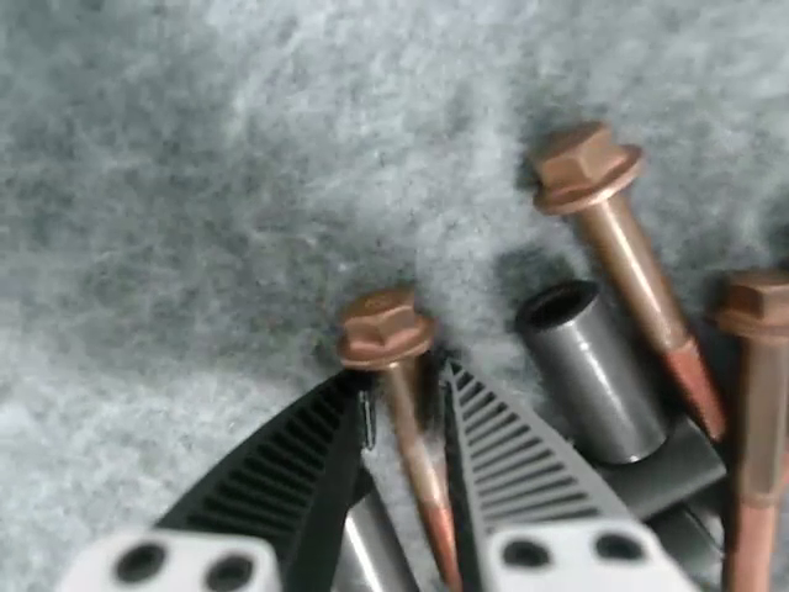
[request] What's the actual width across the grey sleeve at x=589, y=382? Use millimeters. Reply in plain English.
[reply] The width of the grey sleeve at x=589, y=382 is 19 mm.
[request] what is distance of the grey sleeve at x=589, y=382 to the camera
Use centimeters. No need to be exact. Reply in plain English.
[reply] The camera is separated from the grey sleeve at x=589, y=382 by 11 cm.
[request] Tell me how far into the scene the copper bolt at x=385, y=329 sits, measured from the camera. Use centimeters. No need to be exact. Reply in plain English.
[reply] The copper bolt at x=385, y=329 sits 11 cm from the camera.
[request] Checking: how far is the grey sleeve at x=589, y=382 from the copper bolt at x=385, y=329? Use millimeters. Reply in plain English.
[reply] Straight-line distance, the grey sleeve at x=589, y=382 to the copper bolt at x=385, y=329: 43 mm.
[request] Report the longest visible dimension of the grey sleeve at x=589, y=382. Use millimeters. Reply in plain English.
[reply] The estimate for the length of the grey sleeve at x=589, y=382 is 40 mm.
